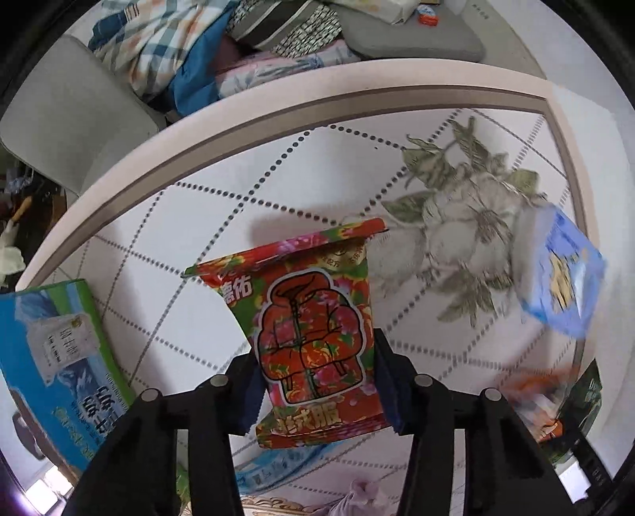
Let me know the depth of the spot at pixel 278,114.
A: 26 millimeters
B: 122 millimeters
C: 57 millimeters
B
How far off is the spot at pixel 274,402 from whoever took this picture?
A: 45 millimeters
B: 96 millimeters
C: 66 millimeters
B
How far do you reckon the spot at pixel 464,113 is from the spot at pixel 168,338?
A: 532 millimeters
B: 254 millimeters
B
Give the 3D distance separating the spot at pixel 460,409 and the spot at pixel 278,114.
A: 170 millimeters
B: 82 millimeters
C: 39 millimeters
A
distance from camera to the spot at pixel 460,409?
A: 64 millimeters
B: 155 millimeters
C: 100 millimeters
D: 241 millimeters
A
